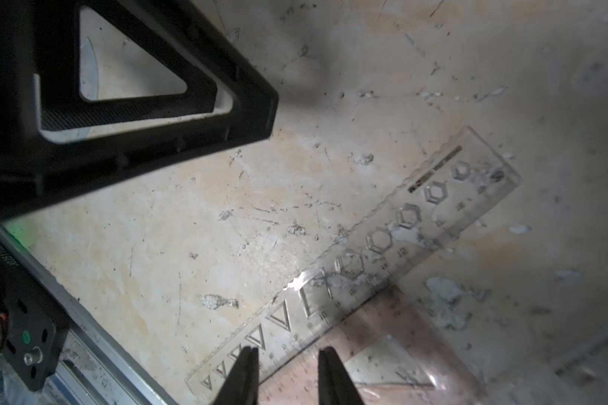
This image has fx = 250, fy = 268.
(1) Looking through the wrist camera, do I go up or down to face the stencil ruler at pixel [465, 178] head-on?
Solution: up
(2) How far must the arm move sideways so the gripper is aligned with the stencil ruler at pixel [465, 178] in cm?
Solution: right by 7.7
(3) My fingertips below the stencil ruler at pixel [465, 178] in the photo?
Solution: yes
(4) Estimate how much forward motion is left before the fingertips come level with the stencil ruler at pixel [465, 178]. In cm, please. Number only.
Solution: 4.2
